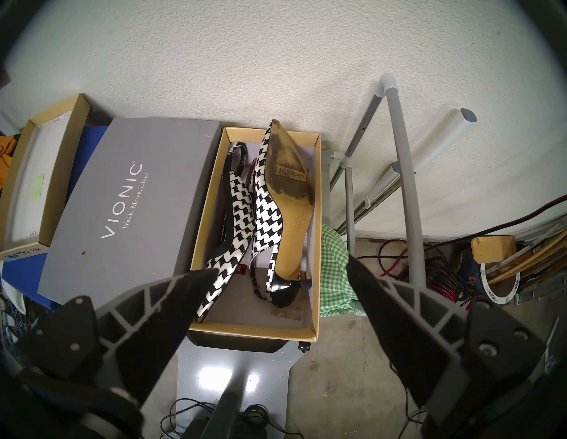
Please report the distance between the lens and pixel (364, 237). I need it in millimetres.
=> ~1221 mm
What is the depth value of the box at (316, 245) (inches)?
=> ~10.5 in
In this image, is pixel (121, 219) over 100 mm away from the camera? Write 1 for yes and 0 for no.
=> 1
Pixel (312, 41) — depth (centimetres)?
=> ~23.9 cm
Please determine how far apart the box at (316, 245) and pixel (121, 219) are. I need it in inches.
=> ~9.3 in
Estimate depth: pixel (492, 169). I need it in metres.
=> ~0.427 m
